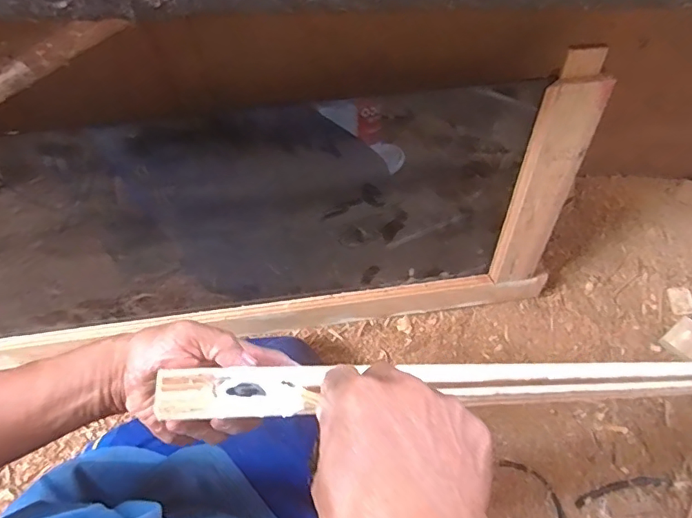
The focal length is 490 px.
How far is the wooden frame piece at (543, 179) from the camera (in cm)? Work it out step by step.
Opposite edges: (597, 47), (499, 282)
Actual span ≈ 33.9 cm
Span in the image = sqrt((597 - 499)^2 + (282 - 47)^2) = 255 px
Distance = focal length * actual span / span in the image = 490 * 33.9 / 255 = 65.1 cm
